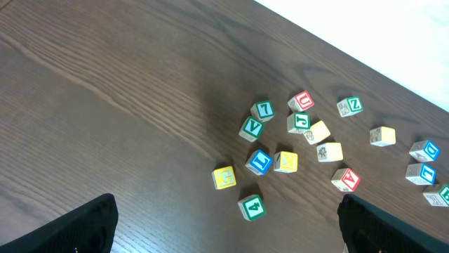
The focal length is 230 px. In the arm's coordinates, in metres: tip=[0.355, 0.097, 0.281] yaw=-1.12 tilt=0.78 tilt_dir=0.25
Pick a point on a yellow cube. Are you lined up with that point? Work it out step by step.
Yellow cube: pixel (223, 176)
Spot straight below the gripper: (190, 199)
Error right in the picture ≈ 0.047 m
Error up in the picture ≈ 0.036 m
Picture right, in the arm's axes = (cos(yaw), sin(yaw)) = (cos(-1.12), sin(-1.12)) = (0.436, -0.900)
Picture up, in the arm's axes = (-sin(yaw), cos(yaw)) = (0.900, 0.436)
Move = error right × picture right + error up × picture up = 0.047 × (0.436, -0.900) + 0.036 × (0.900, 0.436) = (0.053, -0.027) m
New position = tip + move = (0.355, 0.097) + (0.053, -0.027) = (0.408, 0.070) m
Distance to move = √(0.053² + (-0.027)²) = 0.059 m
Lined up (within 0.02 m)? 0.059 ≥ 0.02, so no
